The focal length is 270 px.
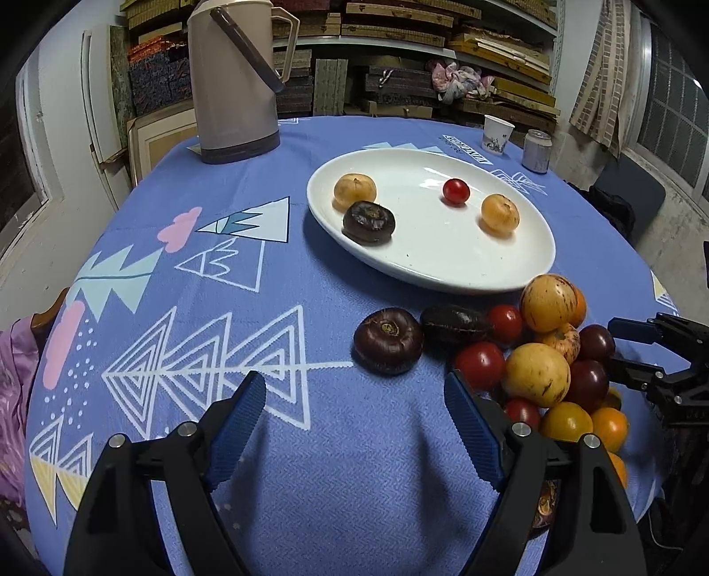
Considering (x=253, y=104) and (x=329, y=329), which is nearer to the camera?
(x=329, y=329)

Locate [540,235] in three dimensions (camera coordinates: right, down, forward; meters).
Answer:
(0.195, -0.071, 0.234)

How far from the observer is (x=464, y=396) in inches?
3.72

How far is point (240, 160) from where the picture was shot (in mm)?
392

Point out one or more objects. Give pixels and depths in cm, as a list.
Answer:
- white plate [442,266]: 21.8 cm
- dark fruit [388,340]: 15.5 cm

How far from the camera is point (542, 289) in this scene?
0.147 metres

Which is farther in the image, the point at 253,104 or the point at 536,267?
the point at 253,104

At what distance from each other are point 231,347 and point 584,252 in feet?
1.381

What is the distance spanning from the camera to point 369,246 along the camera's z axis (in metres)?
0.226

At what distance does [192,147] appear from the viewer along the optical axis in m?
0.453

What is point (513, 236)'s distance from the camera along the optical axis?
0.257 meters

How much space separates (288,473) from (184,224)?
0.282 meters

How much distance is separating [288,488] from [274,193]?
0.303 meters

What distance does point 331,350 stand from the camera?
0.171 m

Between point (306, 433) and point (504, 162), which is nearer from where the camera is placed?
point (306, 433)

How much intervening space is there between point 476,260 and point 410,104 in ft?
4.511

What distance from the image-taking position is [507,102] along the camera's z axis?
3.383 ft

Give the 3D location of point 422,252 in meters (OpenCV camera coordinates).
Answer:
(0.058, -0.042, 0.228)
